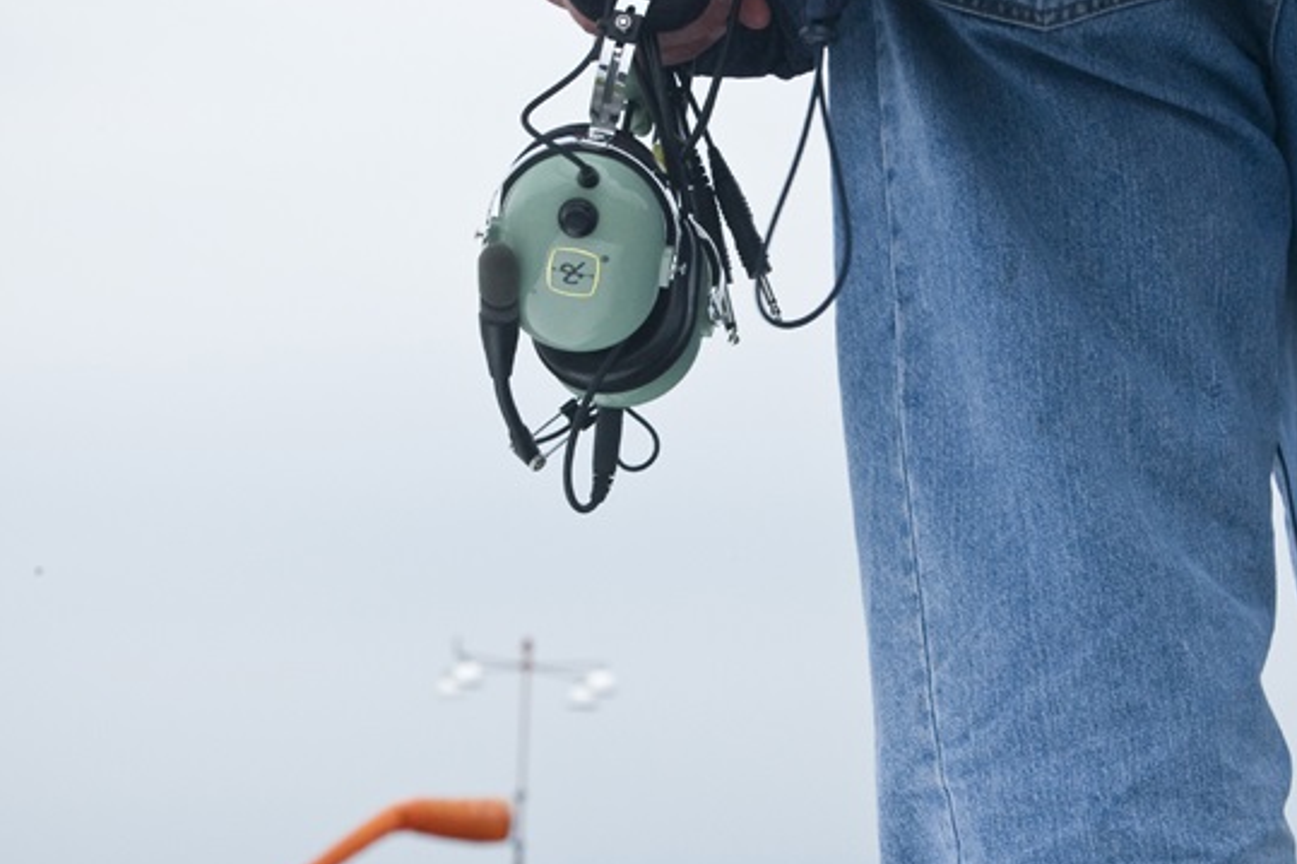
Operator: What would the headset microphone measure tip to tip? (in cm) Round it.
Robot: It's 10 centimeters long.
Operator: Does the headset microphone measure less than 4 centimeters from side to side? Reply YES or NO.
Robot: YES
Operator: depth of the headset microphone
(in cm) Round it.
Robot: Looks like 133 centimeters.
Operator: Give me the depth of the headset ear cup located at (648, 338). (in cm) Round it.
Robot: Depth: 133 centimeters.
